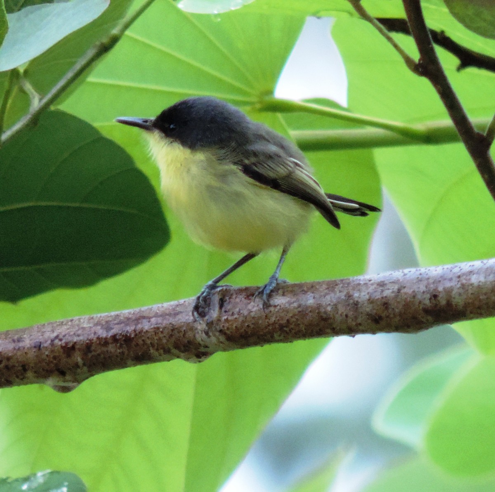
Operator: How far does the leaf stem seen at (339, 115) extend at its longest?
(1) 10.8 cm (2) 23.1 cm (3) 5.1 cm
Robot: (3) 5.1 cm
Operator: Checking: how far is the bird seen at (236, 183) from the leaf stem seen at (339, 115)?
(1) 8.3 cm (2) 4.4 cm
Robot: (2) 4.4 cm
